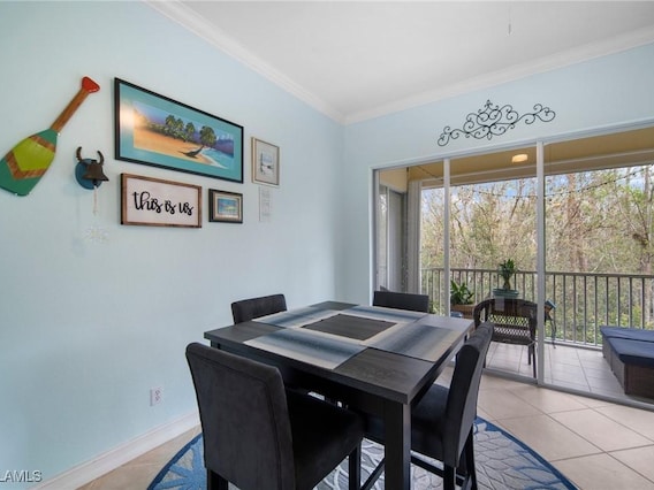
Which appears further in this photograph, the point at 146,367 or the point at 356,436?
the point at 146,367

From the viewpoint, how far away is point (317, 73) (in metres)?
2.73

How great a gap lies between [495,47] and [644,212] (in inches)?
68.8

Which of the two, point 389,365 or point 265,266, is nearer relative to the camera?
point 389,365

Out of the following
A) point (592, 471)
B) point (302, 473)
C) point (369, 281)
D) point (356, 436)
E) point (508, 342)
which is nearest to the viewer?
point (302, 473)

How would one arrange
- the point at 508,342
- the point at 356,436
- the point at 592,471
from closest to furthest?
1. the point at 356,436
2. the point at 592,471
3. the point at 508,342

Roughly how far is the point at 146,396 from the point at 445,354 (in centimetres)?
180

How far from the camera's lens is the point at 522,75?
259 cm

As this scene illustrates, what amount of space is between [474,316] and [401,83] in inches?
96.3

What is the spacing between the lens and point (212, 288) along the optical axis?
2.23 meters

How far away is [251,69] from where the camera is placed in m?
2.53

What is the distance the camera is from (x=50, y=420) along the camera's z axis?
1.49 meters

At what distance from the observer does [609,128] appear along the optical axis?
230 centimetres

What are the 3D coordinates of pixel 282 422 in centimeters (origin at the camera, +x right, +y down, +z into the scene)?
(-14, 55, 92)

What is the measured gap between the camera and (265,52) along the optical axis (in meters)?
2.43

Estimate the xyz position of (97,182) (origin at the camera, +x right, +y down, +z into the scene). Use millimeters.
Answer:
(-1228, -336, 1597)

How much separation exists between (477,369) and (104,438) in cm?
199

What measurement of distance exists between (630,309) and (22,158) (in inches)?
165

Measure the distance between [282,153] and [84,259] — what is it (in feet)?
5.92

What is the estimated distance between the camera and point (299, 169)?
10.1ft

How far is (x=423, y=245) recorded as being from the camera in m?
3.31

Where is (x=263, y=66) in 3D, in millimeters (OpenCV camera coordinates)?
(-553, -1555, 2573)
